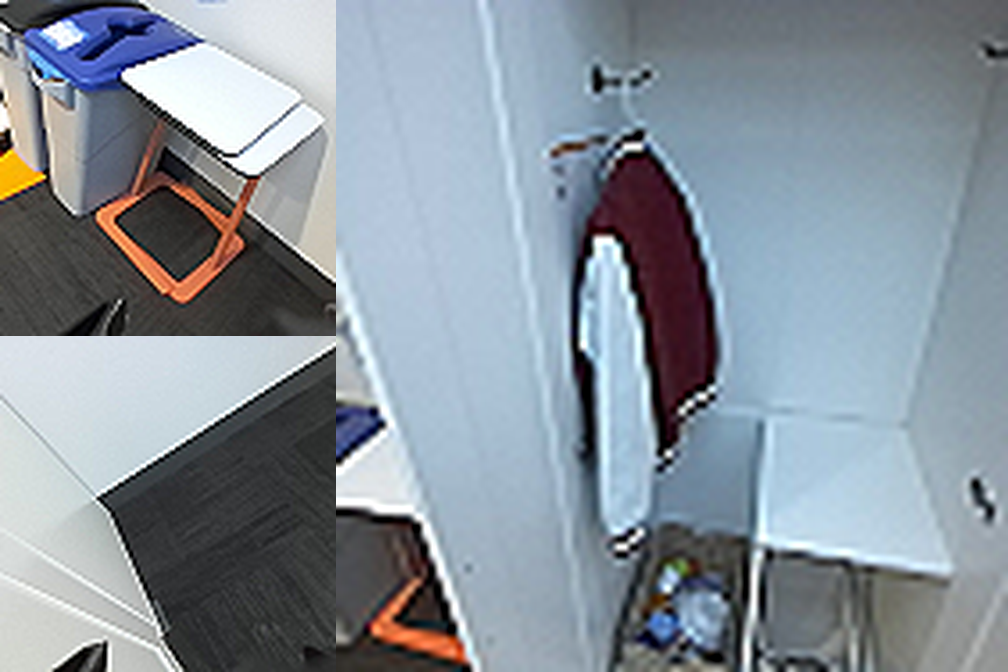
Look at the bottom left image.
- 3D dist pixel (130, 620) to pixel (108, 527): 438mm
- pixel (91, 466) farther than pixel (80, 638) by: 644mm
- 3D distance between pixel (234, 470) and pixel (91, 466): 534mm
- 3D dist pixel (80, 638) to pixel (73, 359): 755mm
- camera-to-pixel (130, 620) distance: 755mm
